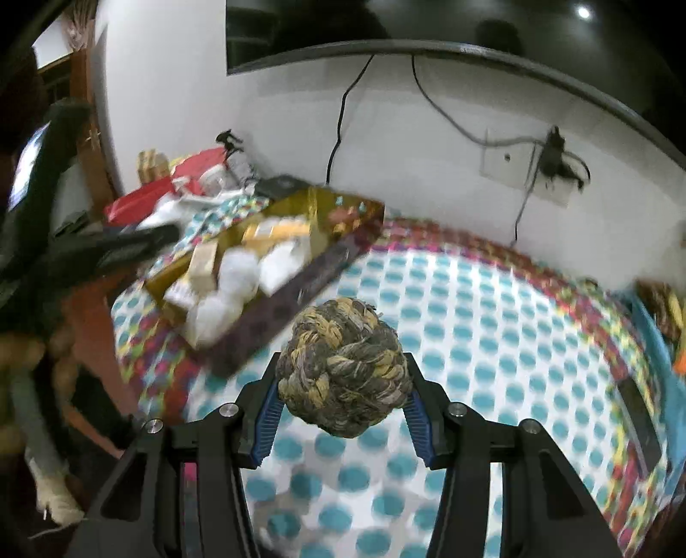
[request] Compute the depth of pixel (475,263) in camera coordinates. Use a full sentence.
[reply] The camera sees pixel (475,263) at a depth of 372 millimeters.
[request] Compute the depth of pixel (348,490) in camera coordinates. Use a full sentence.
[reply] The camera sees pixel (348,490) at a depth of 157 millimeters.
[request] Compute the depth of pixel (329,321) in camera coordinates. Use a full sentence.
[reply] The camera sees pixel (329,321) at a depth of 95 millimeters.
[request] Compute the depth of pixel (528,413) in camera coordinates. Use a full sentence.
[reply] The camera sees pixel (528,413) at a depth of 191 millimeters.
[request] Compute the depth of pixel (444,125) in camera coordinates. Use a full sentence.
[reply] The camera sees pixel (444,125) at a depth of 359 millimeters.
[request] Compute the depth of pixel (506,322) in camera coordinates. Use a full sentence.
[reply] The camera sees pixel (506,322) at a depth of 282 millimeters.
